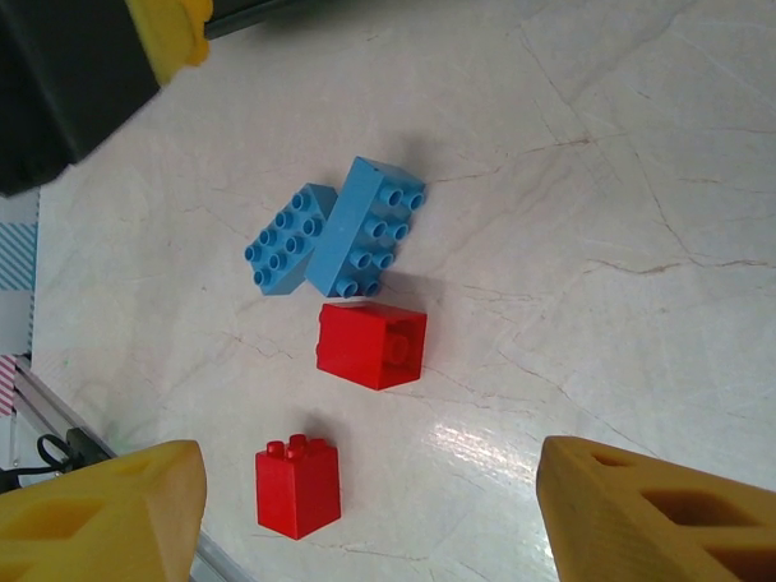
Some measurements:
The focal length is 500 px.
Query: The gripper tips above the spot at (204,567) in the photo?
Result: Yes.
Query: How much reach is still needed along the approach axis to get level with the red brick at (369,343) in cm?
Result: About 11 centimetres along the axis.
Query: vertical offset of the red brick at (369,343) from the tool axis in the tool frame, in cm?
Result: Move 5 centimetres down.
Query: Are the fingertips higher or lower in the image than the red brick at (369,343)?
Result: The fingertips are lower in the image.
